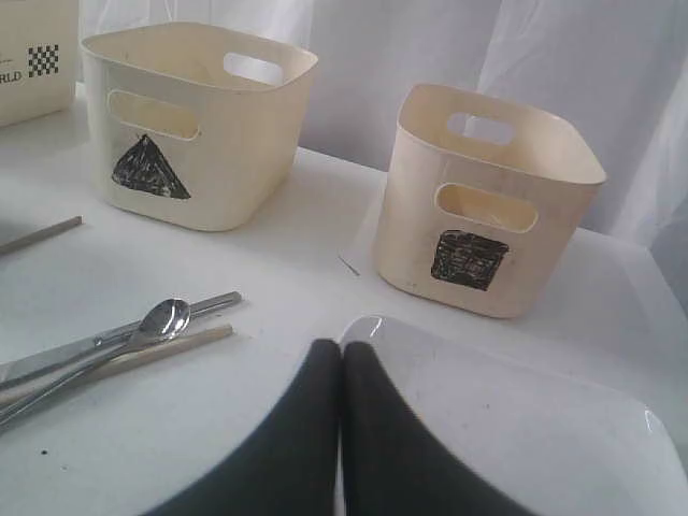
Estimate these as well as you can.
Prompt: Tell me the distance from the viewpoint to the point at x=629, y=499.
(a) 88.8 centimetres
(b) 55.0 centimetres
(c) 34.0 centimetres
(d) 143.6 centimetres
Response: (c)

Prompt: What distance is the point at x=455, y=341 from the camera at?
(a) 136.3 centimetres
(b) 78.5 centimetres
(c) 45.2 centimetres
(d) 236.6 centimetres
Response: (c)

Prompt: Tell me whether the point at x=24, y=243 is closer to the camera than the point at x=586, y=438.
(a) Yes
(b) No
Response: (b)

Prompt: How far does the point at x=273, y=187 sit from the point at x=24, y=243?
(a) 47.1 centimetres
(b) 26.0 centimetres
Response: (b)

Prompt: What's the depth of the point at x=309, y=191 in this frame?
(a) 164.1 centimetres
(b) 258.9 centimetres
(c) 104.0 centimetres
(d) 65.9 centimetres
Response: (d)

